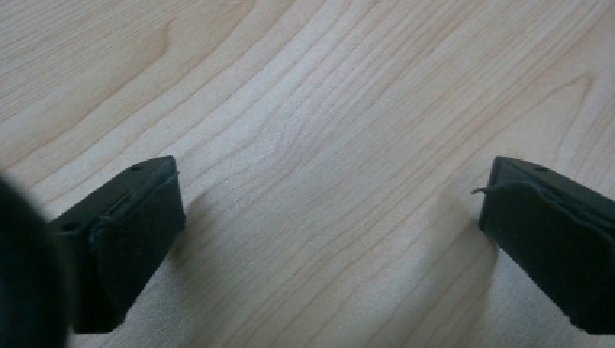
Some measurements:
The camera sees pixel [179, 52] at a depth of 12 cm.
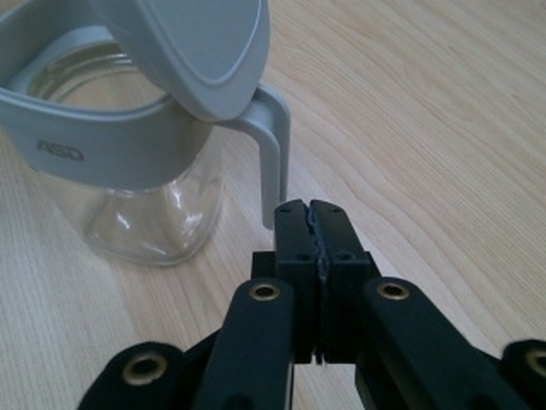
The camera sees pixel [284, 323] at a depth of 6 cm.
